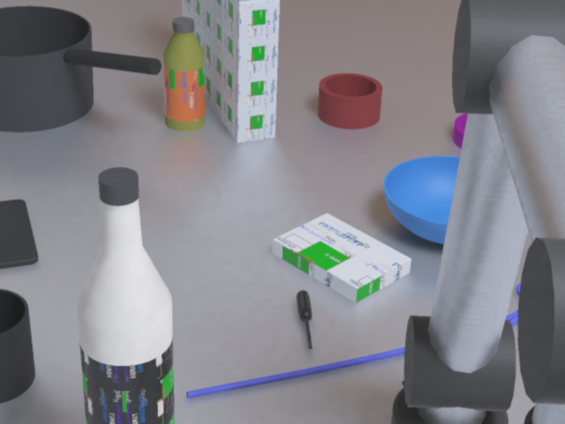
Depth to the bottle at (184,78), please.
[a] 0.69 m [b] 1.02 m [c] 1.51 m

c

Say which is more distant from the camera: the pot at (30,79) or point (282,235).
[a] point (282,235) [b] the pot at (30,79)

b

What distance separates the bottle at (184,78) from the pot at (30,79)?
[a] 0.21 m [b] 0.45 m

a

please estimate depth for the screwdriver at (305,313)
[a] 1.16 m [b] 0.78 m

a

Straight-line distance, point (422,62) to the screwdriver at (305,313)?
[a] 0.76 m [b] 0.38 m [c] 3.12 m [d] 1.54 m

a

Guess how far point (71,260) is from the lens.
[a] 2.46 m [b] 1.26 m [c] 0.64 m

b

